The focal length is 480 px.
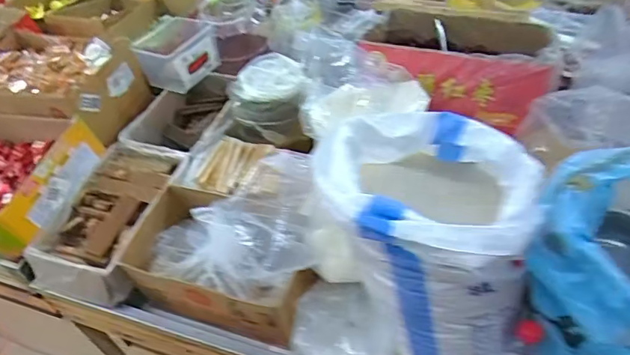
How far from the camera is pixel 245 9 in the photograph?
149.4 centimetres

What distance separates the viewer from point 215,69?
1.34 m

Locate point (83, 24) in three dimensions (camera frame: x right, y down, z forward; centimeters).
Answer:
(-66.0, -43.6, 138.1)

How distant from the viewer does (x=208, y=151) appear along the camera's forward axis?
3.873 ft

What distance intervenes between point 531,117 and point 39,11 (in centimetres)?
150.2

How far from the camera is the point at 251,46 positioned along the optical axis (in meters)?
1.50

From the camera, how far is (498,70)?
103.0 centimetres

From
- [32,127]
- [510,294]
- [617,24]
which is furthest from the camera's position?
[32,127]

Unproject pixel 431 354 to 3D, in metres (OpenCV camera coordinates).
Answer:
(0.189, 0.288, 0.788)

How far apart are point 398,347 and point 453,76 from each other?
59.1 centimetres

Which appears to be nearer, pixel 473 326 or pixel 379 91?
pixel 473 326

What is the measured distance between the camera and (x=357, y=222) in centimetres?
63.7

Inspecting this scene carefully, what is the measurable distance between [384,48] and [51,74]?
2.658 ft

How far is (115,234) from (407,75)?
0.73 metres

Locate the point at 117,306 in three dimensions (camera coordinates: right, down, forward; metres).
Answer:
(-0.415, 0.270, 1.014)

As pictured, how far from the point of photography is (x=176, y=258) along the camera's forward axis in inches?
39.71

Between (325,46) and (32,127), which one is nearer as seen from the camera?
(325,46)

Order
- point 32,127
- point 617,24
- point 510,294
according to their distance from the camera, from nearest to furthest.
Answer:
point 510,294 → point 617,24 → point 32,127

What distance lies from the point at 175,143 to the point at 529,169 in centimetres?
94.1

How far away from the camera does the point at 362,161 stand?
2.673 feet

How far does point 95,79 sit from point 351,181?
0.82m

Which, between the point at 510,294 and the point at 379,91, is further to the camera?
the point at 379,91

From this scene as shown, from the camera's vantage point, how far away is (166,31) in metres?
1.34
